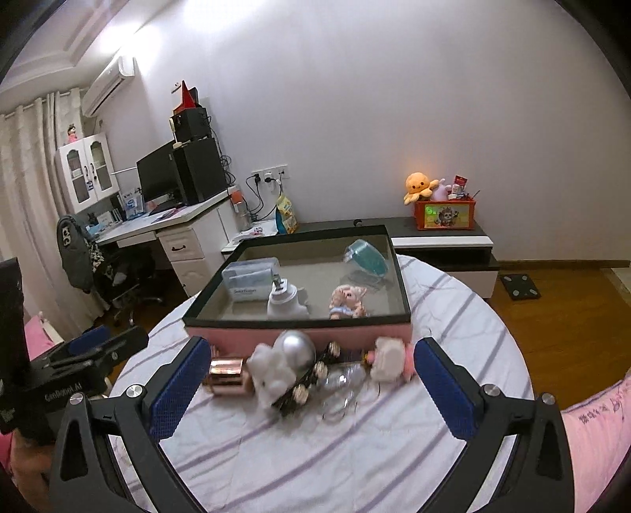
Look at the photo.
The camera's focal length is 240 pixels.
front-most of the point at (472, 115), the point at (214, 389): The point at (214, 389)
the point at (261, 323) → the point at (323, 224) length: 127.6 cm
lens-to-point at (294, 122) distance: 121.9 cm
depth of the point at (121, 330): 155.8 cm
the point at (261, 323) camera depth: 26.2 cm
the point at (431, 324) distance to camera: 27.0 cm
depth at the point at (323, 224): 148.3 cm
